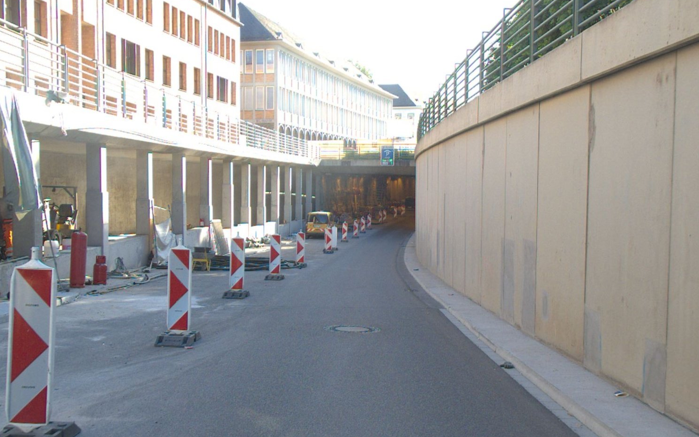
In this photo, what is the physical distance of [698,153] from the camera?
5541 millimetres

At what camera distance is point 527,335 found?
10156 millimetres

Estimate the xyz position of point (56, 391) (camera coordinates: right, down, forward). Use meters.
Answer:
(-1.97, 1.11, 5.06)

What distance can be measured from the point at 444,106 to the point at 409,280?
4.76 meters

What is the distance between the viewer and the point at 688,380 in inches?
223

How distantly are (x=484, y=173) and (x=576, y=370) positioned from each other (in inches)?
258

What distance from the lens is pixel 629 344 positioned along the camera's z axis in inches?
268

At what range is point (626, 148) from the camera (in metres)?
6.91

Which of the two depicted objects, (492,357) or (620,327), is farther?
(492,357)

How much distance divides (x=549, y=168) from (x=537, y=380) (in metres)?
2.86

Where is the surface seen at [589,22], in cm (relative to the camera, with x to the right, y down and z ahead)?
(260, -202, 823)

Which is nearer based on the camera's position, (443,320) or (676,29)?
(676,29)

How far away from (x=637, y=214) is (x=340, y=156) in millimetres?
56344

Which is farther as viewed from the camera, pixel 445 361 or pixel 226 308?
pixel 226 308

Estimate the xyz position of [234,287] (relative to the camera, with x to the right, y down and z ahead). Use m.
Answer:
(-2.39, 1.37, 15.66)

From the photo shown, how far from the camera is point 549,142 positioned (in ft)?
31.1

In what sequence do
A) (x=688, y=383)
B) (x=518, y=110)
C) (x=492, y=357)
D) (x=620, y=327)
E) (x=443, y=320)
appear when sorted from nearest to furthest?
(x=688, y=383) → (x=620, y=327) → (x=492, y=357) → (x=518, y=110) → (x=443, y=320)

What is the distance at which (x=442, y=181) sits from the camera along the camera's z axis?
2095 cm

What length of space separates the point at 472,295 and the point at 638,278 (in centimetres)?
842

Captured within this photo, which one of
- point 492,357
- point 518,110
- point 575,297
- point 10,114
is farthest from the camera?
point 10,114

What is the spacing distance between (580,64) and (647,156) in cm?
182

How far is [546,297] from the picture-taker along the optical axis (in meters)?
9.53

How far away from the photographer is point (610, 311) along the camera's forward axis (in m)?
7.32
